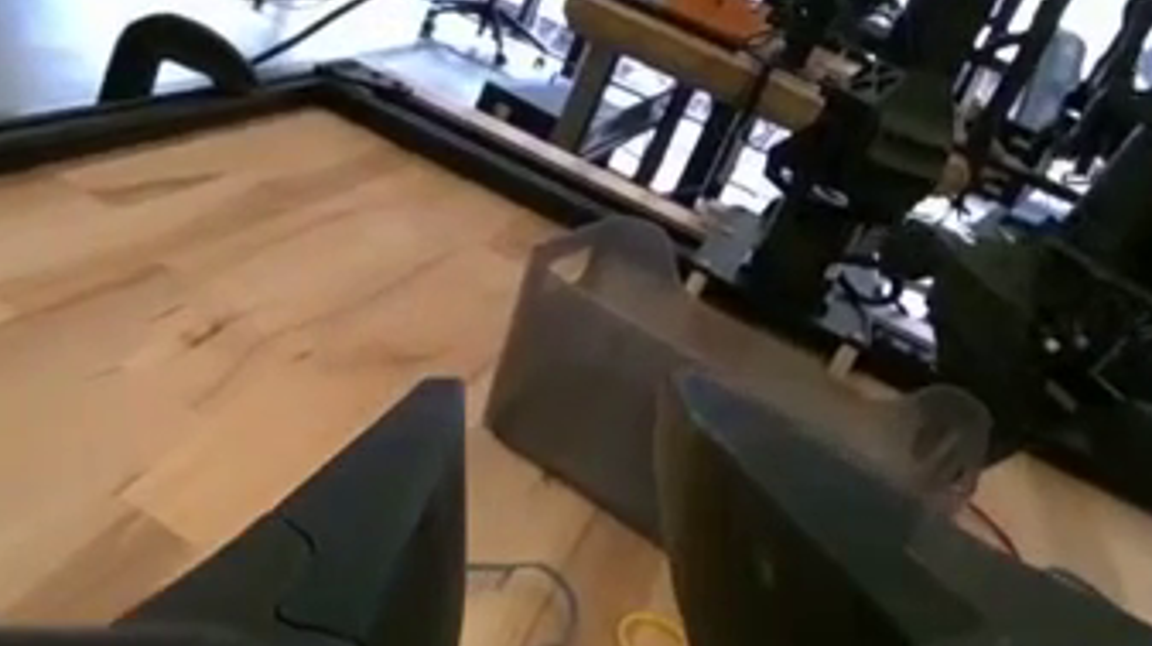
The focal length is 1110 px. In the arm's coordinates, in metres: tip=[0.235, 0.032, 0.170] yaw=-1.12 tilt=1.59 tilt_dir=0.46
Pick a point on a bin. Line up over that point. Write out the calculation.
Bin: pixel (603, 340)
Going straight down, the gripper lands: below the picture
Error right in the picture ~ 0.085 m
Error up in the picture ~ 0.312 m
Picture right, in the arm's axes = (cos(yaw), sin(yaw)) = (cos(-1.12), sin(-1.12)) = (0.436, -0.900)
Picture up, in the arm's axes = (-sin(yaw), cos(yaw)) = (0.900, 0.436)
Move = error right * picture right + error up * picture up = 0.085 * (0.436, -0.900) + 0.312 * (0.900, 0.436) = (0.318, 0.060) m
Goal = tip + move = (0.235, 0.032) + (0.318, 0.060) = (0.553, 0.092) m
Length of the move = sqrt(0.318**2 + 0.060**2) = 0.324 m
Lined up before moving (within 0.02 m)? 0.324 >= 0.02, so no
